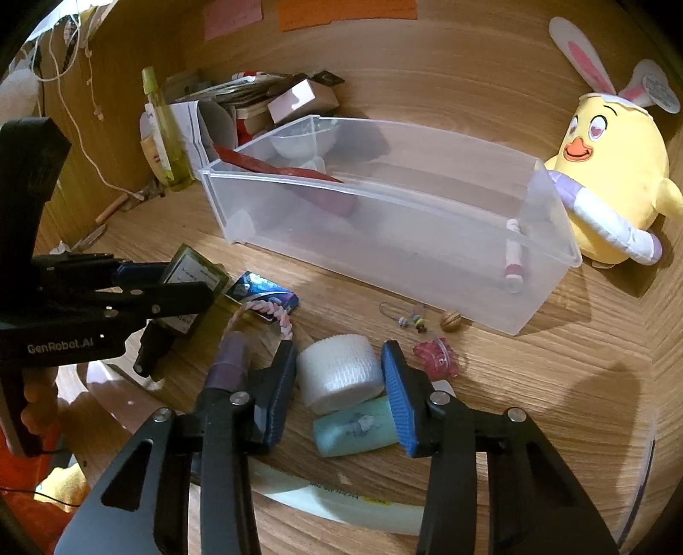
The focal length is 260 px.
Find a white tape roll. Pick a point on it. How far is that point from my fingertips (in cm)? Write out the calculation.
Where the fingertips would meet: at (339, 356), depth ≈ 12.9 cm
White tape roll: at (340, 370), depth ≈ 10.5 cm
Forward = object depth - fingertip depth = 10.5 - 12.9 = -2.4 cm
Right of the fingertips ≈ 0.0 cm
Down from the fingertips ≈ -0.1 cm
Distance = √(forward² + right² + down²) = √((-2.4)² + 0.0² + (-0.1)²) = 2.4 cm
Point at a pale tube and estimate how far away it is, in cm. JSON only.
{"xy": [337, 505], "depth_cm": 8.3}
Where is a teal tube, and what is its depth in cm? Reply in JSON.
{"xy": [359, 428], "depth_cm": 10.9}
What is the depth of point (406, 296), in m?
0.174
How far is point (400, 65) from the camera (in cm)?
25.0
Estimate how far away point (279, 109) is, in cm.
29.5
